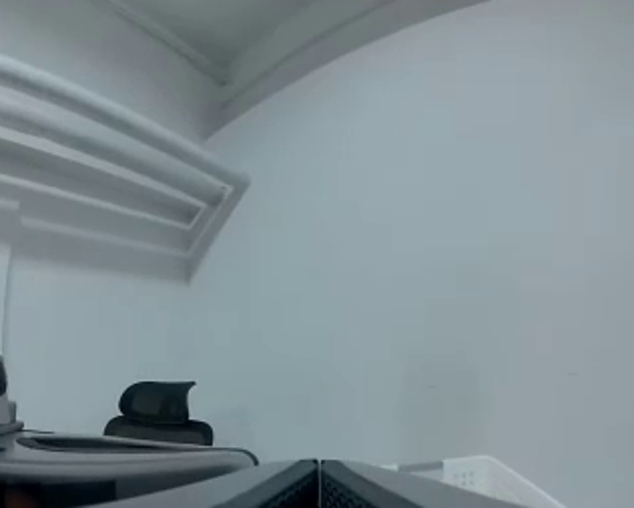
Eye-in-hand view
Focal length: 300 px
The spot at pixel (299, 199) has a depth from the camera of 131 centimeters.
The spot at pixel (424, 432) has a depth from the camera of 82 centimeters.
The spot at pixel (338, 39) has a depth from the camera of 158 centimeters.
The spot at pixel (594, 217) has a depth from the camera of 71 centimeters.
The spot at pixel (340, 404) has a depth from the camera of 100 centimeters.
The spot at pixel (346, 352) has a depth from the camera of 104 centimeters.
